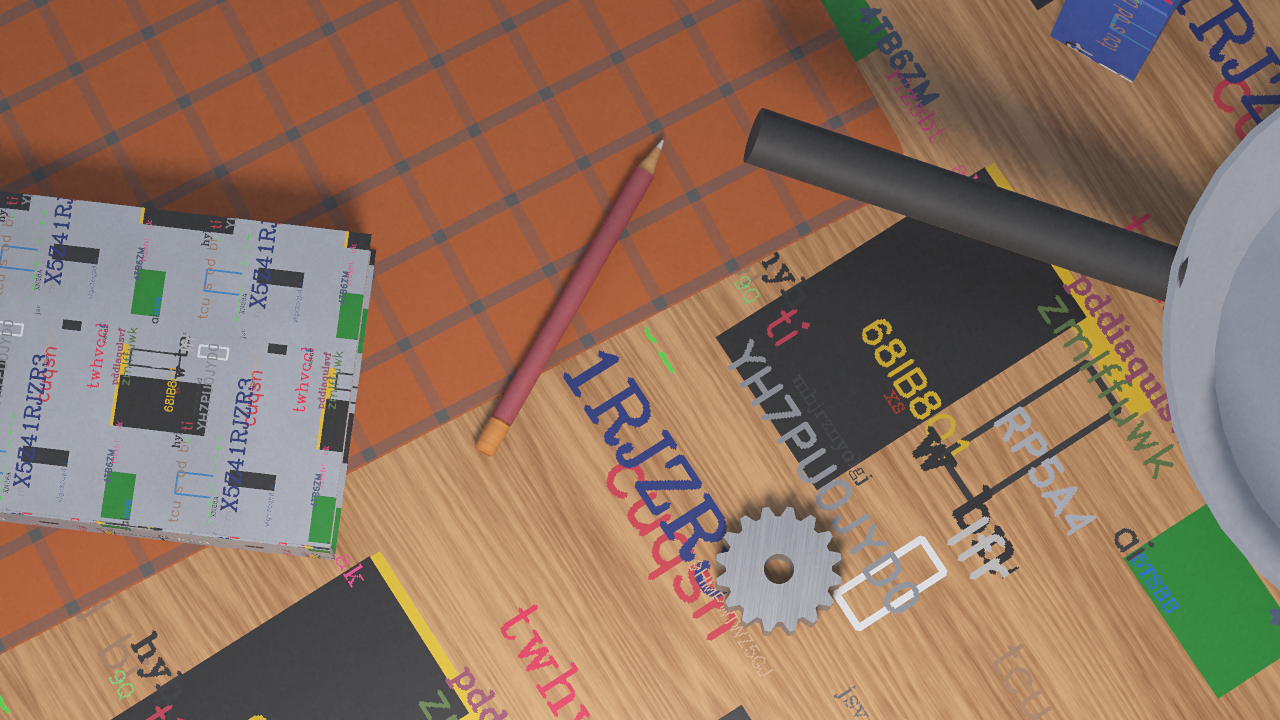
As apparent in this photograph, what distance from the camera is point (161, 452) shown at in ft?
4.36

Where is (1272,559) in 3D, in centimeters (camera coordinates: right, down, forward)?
(23.8, 7.5, 131.9)

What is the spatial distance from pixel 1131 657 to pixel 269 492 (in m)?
0.34

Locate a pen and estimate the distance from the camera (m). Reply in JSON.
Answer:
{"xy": [568, 304], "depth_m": 1.360}

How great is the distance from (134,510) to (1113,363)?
38.1cm

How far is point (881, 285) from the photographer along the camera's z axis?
4.500ft

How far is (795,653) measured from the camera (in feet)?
4.41

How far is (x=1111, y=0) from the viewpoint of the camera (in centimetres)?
131.6

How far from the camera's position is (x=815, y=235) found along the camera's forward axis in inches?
54.15

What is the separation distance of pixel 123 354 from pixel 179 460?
47mm

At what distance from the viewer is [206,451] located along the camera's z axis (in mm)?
1328

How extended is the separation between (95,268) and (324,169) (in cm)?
10.0

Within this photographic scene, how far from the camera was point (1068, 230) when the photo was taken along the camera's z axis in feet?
4.34

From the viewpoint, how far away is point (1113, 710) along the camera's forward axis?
1340 mm

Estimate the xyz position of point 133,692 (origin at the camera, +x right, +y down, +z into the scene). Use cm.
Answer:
(-19.3, 12.7, 133.8)
